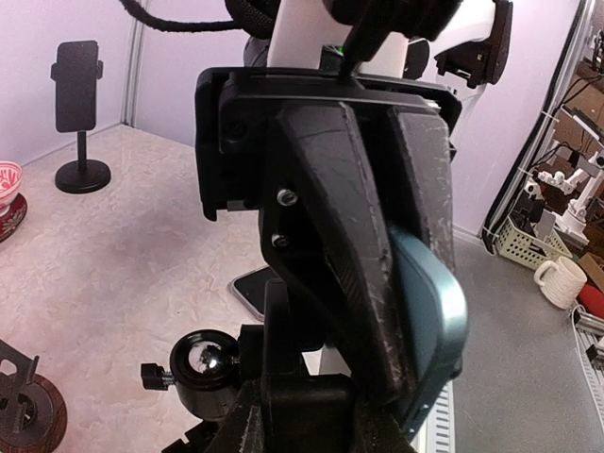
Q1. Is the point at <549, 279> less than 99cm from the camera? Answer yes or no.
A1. Yes

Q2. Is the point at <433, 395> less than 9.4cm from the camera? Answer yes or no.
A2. Yes

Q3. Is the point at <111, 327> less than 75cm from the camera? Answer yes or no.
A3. Yes

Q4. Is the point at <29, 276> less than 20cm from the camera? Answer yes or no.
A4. No

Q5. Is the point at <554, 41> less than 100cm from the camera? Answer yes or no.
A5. Yes

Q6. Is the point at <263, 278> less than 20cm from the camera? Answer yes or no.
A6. No

